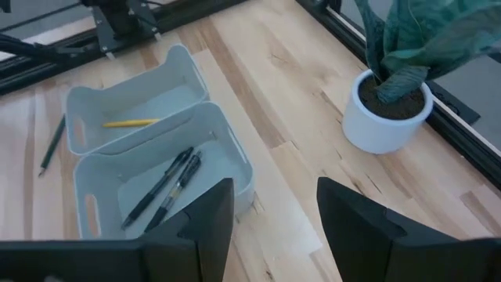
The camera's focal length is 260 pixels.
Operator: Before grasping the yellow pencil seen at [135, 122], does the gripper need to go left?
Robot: Yes.
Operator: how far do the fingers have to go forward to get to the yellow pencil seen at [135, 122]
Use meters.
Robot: About 0.319m, forward only.
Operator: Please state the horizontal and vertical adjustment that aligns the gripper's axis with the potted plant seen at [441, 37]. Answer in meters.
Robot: The sideways and vertical offset from the gripper's axis to the potted plant seen at [441, 37] is 0.130m to the right and 0.063m up.
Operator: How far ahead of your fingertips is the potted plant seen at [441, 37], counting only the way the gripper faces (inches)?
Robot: About 4.2in.
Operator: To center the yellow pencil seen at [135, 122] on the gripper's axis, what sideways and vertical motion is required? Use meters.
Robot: It's 0.208m to the left and 0.063m down in the gripper's frame.
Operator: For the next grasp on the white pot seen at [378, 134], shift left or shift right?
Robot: For the white pot seen at [378, 134], it's right.
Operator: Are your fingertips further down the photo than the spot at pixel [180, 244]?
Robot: No.
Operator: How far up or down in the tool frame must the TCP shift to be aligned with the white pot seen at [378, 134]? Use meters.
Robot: The up/down move of the end effector in its own frame that lines it up with the white pot seen at [378, 134] is 0.047m down.
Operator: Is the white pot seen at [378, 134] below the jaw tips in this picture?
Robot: No.
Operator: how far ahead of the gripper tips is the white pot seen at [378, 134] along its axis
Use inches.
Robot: 8.3in from the fingertips.
